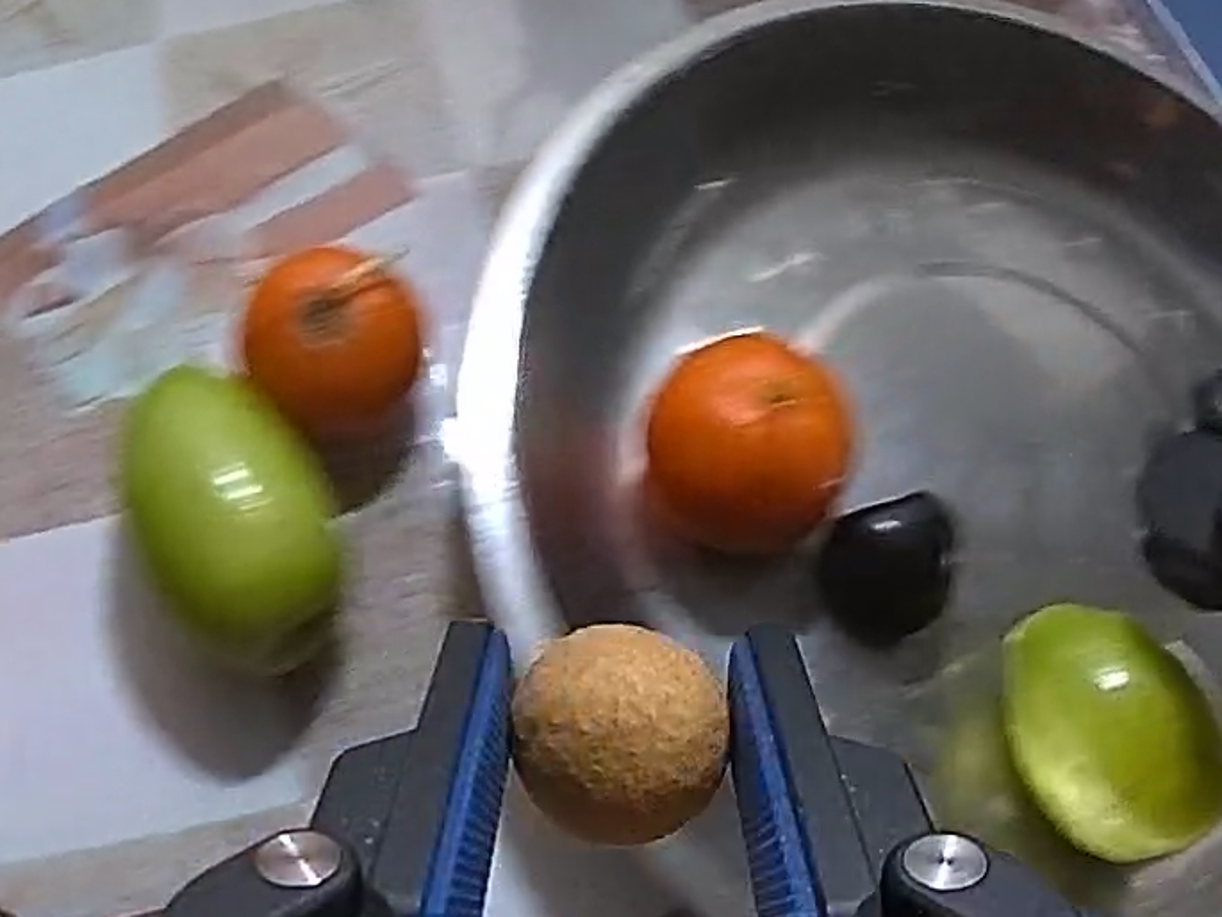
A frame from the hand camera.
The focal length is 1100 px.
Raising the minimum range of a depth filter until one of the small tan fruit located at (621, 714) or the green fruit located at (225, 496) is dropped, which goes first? The small tan fruit.
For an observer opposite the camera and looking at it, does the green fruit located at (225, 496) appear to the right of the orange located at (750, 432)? Yes.
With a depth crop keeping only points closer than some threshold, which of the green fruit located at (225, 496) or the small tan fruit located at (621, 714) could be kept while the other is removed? The small tan fruit.
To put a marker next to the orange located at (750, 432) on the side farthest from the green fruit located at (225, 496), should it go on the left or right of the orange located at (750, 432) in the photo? Right.
